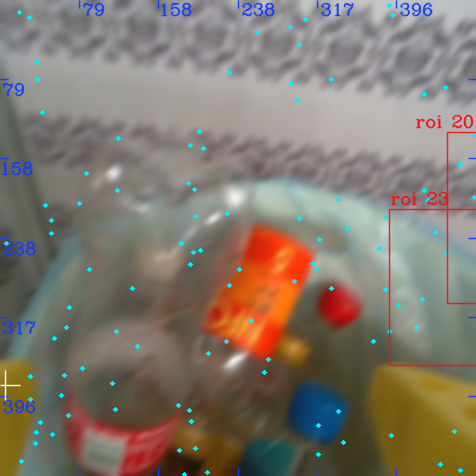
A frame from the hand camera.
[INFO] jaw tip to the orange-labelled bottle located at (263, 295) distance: 158 mm
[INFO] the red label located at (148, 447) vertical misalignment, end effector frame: Down 94 mm
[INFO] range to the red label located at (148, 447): 181 mm
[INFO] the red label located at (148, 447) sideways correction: Left 25 mm
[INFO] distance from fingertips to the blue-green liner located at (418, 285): 221 mm
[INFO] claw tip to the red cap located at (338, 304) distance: 229 mm
